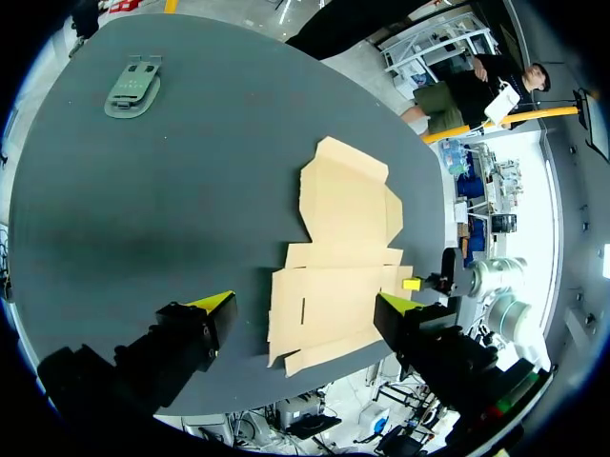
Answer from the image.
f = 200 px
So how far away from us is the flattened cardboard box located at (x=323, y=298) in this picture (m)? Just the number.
0.306
